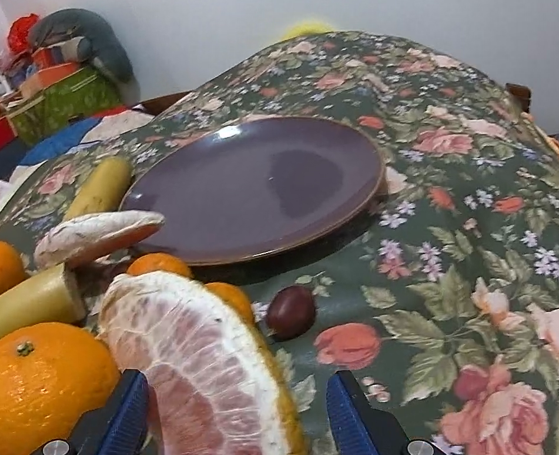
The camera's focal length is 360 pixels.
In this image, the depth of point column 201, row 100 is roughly 631 mm.
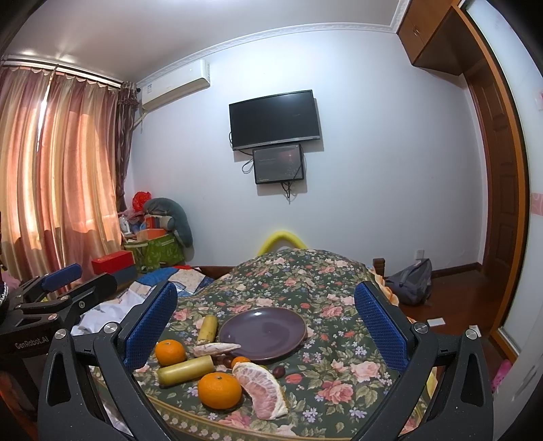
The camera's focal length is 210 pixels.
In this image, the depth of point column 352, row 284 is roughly 658 mm.
